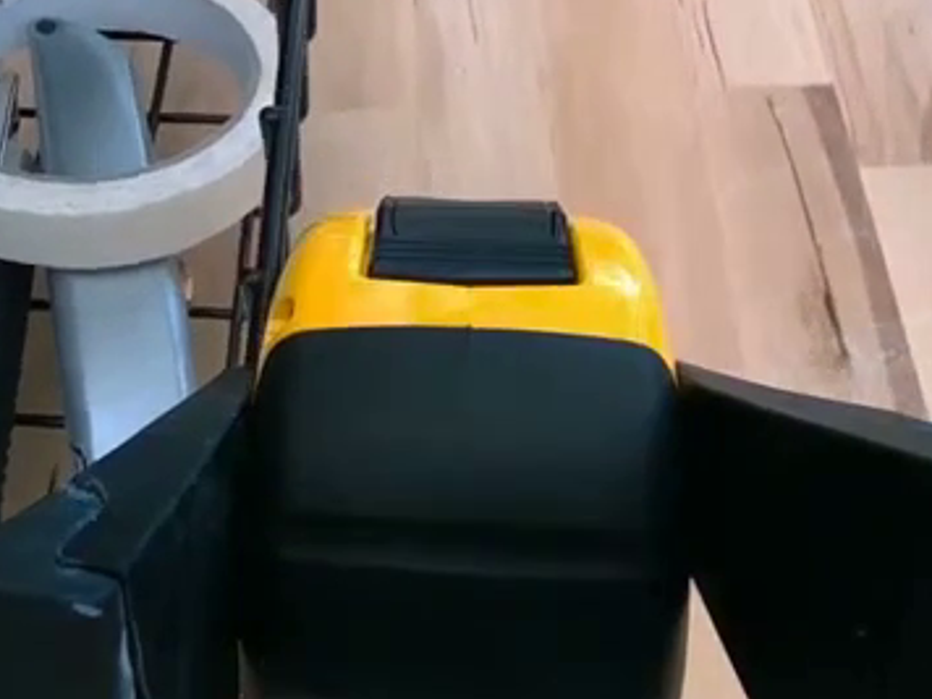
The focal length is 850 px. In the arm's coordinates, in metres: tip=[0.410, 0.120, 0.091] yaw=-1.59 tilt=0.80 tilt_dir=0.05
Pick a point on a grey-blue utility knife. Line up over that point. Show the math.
Grey-blue utility knife: pixel (119, 318)
Where the gripper would land: (475, 410)
Offset right in the picture ≈ -0.069 m
Offset up in the picture ≈ 0.033 m
Picture right, in the arm's axes = (cos(yaw), sin(yaw)) = (cos(-1.59), sin(-1.59)) = (-0.019, -1.000)
Picture up, in the arm's axes = (-sin(yaw), cos(yaw)) = (1.000, -0.019)
Move = offset right × picture right + offset up × picture up = -0.069 × (-0.019, -1.000) + 0.033 × (1.000, -0.019) = (0.034, 0.068) m
Target = tip + move = (0.410, 0.120) + (0.034, 0.068) = (0.444, 0.188) m
Distance to move = √(0.034² + 0.068²) = 0.076 m
Lined up to begin with (within 0.02 m)? 0.076 ≥ 0.02, so no
